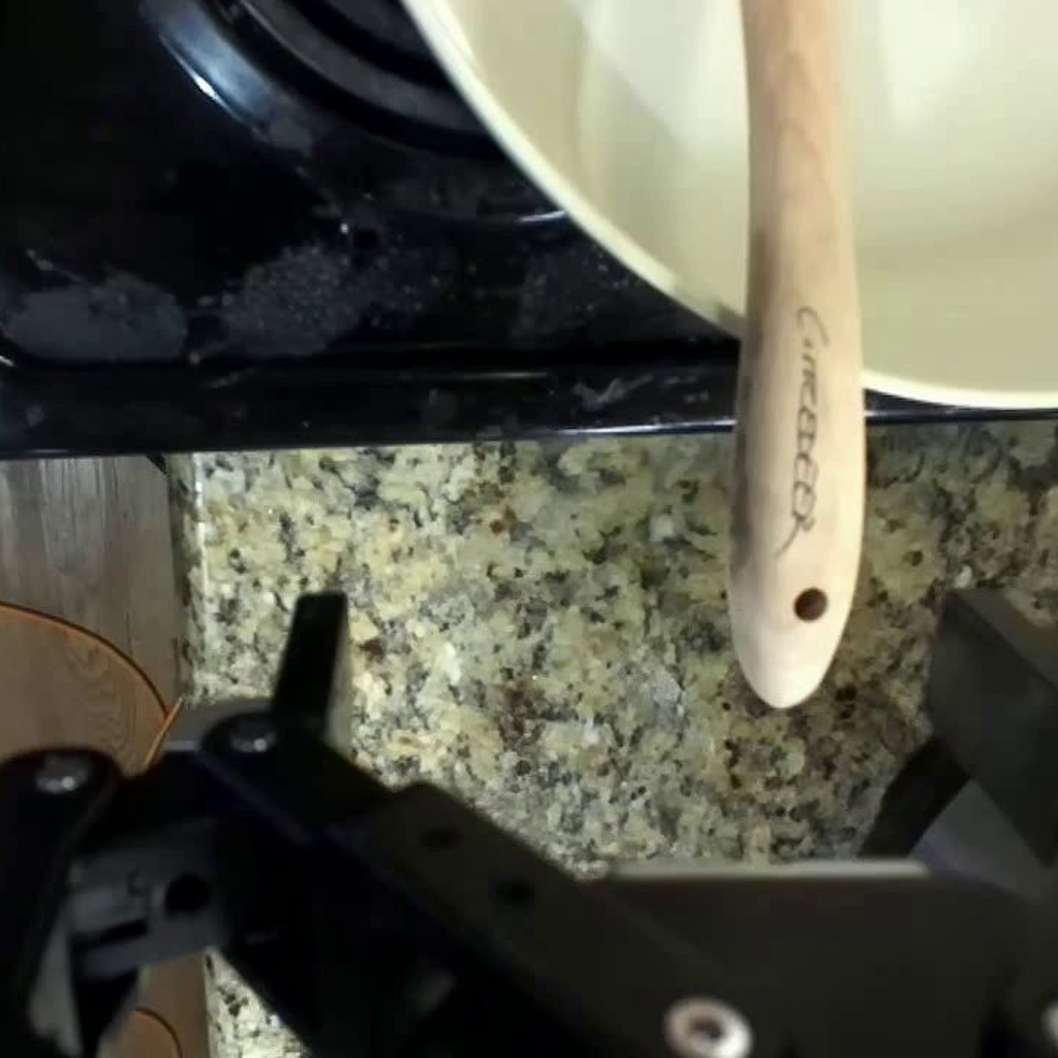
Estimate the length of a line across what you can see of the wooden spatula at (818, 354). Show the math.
Real size ≈ 2.0 cm
Endpoints: (741, 353), (863, 355)
Apparent size = √((863 - 741)² + (355 - 353)²) = 122 px
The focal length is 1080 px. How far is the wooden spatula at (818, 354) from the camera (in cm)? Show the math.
Distance = focal length × real size / apparent size = 1080 × 2.0 / 122 = 17.7 cm
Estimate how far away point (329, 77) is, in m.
0.231
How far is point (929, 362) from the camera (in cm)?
21.4
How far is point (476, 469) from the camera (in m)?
0.325
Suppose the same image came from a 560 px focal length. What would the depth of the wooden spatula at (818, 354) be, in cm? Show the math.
Distance = focal length × real size / apparent size = 560 × 2.0 / 122 = 9.2 cm
